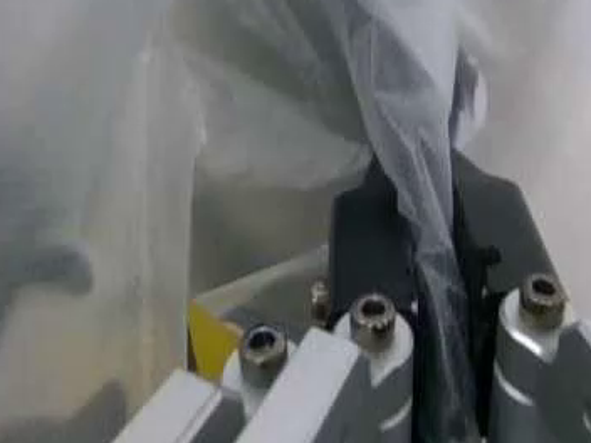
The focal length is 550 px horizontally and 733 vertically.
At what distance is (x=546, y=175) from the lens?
0.383 metres

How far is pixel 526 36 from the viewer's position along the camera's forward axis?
1.123 feet

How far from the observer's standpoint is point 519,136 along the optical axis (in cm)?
38.0

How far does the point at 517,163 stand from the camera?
1.281 ft

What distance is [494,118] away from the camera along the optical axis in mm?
375
